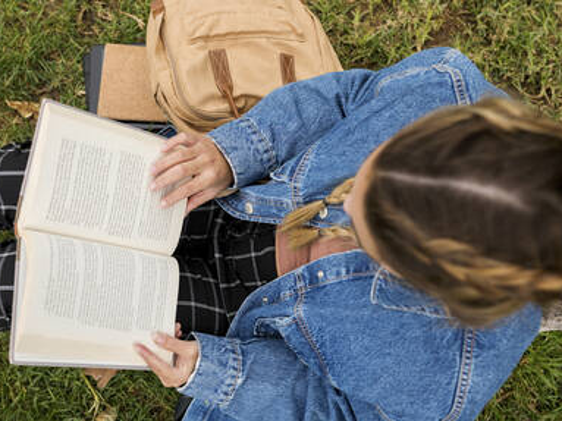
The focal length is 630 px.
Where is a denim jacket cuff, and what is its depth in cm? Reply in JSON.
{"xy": [214, 370], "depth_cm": 84.2}
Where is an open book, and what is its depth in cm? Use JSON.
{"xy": [93, 247], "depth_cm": 82.1}
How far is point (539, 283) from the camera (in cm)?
57.5
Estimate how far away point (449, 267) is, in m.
0.589
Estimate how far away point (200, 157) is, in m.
0.882
